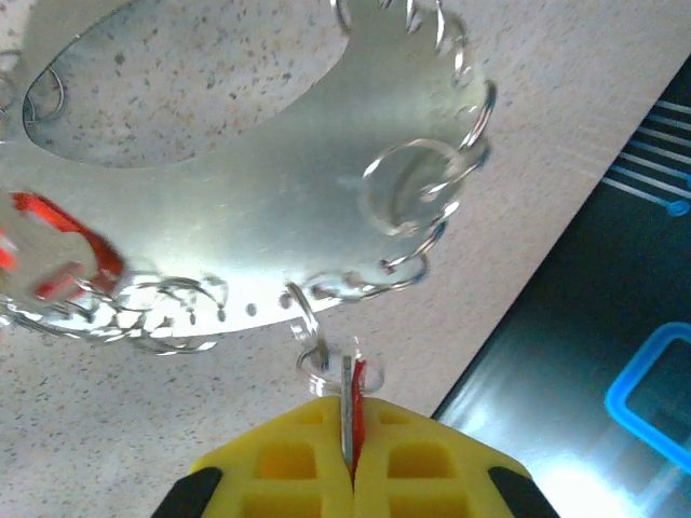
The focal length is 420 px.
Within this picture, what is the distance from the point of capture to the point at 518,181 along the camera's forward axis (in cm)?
39.9

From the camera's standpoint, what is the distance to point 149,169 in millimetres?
188

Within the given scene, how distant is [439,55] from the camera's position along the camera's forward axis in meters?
0.260

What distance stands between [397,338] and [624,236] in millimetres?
327

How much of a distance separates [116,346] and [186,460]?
0.427ft

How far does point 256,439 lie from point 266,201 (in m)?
0.181

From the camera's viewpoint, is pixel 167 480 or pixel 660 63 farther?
pixel 660 63

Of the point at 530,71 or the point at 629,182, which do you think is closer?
the point at 530,71

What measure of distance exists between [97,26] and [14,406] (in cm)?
18.1

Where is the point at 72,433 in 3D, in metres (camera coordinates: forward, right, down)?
(0.234, -0.154, 0.095)

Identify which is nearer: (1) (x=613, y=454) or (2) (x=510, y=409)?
(1) (x=613, y=454)

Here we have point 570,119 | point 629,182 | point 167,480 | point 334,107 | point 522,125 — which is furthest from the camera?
point 629,182

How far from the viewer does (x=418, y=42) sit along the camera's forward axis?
0.802ft

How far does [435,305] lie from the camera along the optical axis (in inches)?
16.64

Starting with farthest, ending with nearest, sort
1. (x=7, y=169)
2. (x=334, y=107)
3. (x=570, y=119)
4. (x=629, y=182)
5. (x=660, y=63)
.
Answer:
(x=629, y=182) > (x=660, y=63) > (x=570, y=119) > (x=334, y=107) > (x=7, y=169)

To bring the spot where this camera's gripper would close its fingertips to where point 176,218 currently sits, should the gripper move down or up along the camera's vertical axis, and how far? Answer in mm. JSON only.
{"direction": "up", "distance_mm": 56}

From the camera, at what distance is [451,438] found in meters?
0.071

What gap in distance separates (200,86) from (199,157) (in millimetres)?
32

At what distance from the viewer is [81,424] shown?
23.5 cm

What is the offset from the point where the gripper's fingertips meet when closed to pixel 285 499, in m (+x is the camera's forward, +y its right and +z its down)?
(-0.034, -0.010, -0.002)

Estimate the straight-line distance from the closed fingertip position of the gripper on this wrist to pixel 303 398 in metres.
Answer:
0.284

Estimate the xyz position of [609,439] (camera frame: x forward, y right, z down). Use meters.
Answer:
(0.475, 0.298, 0.201)

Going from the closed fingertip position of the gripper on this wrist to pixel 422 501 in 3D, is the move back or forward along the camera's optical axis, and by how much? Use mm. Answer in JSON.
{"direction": "back", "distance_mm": 34}

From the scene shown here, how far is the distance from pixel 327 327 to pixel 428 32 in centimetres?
21.3

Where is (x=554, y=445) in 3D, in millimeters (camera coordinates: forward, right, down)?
(506, 250, 220)

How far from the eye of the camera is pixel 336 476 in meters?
0.061

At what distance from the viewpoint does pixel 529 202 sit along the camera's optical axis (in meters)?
0.436
